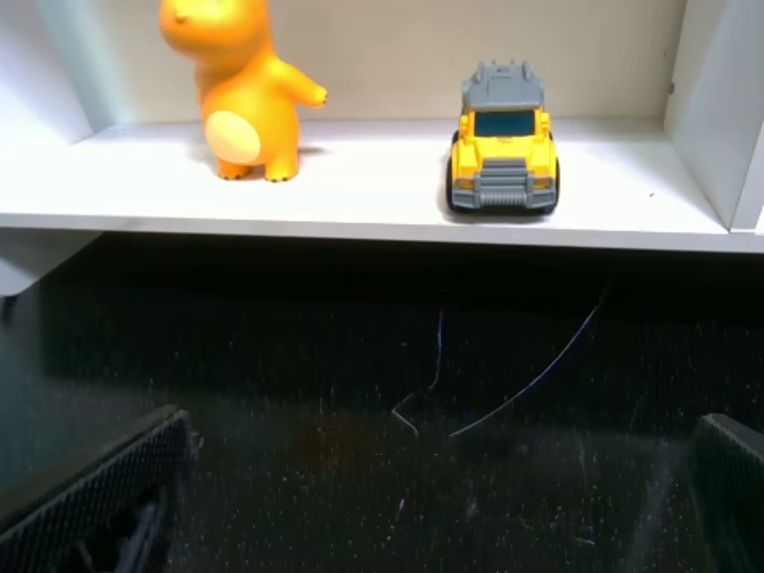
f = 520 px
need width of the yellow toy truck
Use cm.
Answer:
about 5.3 cm
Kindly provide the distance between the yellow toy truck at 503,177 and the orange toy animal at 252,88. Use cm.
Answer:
about 17.4 cm
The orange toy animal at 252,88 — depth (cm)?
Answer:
about 32.7 cm
